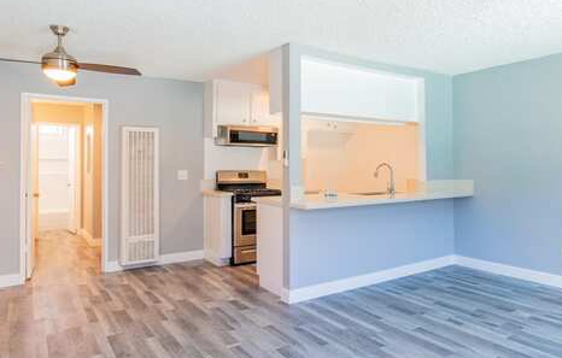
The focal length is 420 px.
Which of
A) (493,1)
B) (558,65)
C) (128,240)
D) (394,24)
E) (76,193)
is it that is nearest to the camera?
(493,1)

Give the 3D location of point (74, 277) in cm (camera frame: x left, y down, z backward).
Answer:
(227, 109, -495)

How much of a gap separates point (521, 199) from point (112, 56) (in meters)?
4.48

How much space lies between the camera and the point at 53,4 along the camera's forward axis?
2.92 meters

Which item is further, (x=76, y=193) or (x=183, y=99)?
(x=76, y=193)

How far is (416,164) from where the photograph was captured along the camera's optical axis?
15.6 feet

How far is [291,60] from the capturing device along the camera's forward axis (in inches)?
144

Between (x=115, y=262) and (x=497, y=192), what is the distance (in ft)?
14.8

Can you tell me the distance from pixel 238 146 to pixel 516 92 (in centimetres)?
355

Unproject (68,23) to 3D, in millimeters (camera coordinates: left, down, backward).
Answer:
(1607, -1194, -3311)

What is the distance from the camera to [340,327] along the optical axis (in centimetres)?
318

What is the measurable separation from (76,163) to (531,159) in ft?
24.2

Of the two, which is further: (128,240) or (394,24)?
(128,240)

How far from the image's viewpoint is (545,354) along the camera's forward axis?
257 cm

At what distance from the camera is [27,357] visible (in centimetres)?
294

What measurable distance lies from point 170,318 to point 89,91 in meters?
2.88

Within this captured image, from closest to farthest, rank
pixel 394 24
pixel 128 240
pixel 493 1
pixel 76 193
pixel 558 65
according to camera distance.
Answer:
1. pixel 493 1
2. pixel 394 24
3. pixel 558 65
4. pixel 128 240
5. pixel 76 193

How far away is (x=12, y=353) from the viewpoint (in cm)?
301

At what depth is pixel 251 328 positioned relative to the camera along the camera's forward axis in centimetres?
324

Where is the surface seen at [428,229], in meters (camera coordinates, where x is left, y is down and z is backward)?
(-1.73, 0.59, -4.71)

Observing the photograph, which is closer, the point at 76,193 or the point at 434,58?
the point at 434,58

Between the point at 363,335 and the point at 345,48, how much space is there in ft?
8.14

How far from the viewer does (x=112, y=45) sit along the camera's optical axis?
3893 mm
